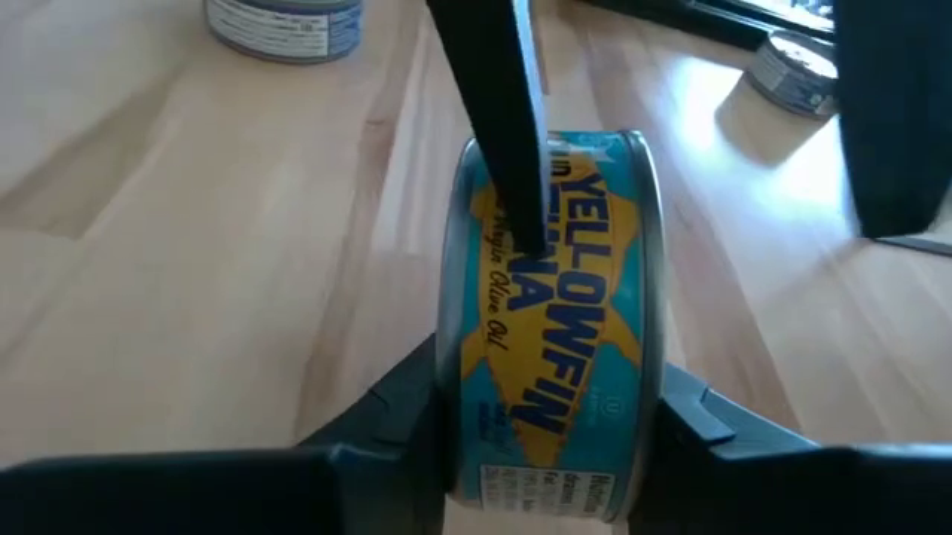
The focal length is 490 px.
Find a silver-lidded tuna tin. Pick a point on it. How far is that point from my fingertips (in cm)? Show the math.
Where the fingertips would meet: pixel (533, 352), depth ≈ 10.9 cm
Silver-lidded tuna tin: pixel (283, 30), depth ≈ 24.2 cm
Ahead = object depth - fingertip depth = 24.2 - 10.9 = 13.3 cm
Right of the fingertips ≈ -11.3 cm
Down from the fingertips ≈ -13.9 cm
Straight-line distance = √(ahead² + right² + down²) = √(13.3² + (-11.3)² + (-13.9)²) = 22.3 cm
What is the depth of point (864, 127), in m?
0.06
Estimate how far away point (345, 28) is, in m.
0.26
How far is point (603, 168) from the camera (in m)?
0.08
